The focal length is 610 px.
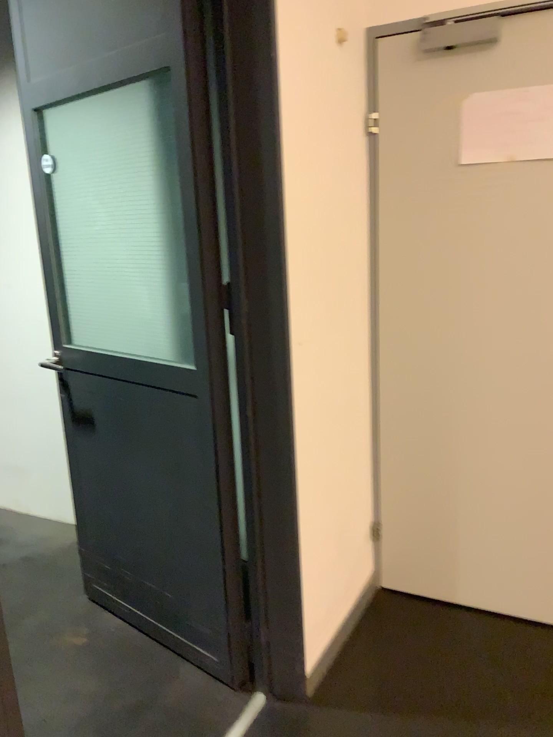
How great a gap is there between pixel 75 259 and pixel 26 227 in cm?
86

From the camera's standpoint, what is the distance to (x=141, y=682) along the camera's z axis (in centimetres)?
198

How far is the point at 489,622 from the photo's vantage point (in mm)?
2217

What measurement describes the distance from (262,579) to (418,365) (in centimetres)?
92

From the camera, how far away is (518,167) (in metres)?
1.91

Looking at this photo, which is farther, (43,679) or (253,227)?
(43,679)

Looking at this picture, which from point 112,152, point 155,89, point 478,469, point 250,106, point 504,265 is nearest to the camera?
point 250,106

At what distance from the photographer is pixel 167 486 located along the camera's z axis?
6.44ft

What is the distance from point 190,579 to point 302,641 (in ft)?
1.33

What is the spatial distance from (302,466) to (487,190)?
1.06 meters

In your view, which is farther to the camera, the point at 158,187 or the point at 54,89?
the point at 54,89

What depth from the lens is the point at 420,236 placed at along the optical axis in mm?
2088

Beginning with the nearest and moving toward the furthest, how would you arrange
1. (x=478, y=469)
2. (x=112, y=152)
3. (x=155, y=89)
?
(x=155, y=89) → (x=112, y=152) → (x=478, y=469)

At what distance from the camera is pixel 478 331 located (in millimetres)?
2076

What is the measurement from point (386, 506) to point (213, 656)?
2.74 feet

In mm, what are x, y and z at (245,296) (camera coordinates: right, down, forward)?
(-88, -187, 1640)

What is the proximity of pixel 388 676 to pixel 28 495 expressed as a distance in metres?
2.13

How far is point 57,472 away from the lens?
10.3 ft

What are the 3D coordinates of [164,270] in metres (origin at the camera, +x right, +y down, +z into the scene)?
(-0.32, -0.27, 1.75)

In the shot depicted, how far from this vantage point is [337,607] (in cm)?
218

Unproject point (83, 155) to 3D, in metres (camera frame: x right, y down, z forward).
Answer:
(-0.61, -0.66, 1.92)

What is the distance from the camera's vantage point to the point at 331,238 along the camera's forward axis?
1.94 meters

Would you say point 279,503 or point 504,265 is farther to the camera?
point 504,265
